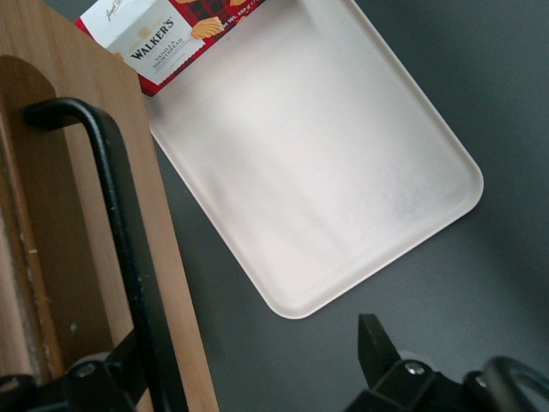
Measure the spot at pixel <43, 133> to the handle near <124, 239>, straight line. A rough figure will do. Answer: ~6 cm
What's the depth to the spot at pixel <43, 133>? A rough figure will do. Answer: ~13 cm
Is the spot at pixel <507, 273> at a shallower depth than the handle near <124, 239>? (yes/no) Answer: No
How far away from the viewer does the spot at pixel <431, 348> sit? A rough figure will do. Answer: ~36 cm
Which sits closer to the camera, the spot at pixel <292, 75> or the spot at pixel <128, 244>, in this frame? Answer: The spot at pixel <128, 244>
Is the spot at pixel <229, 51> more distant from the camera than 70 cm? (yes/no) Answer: No
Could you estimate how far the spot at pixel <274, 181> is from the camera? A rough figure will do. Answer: ~38 cm
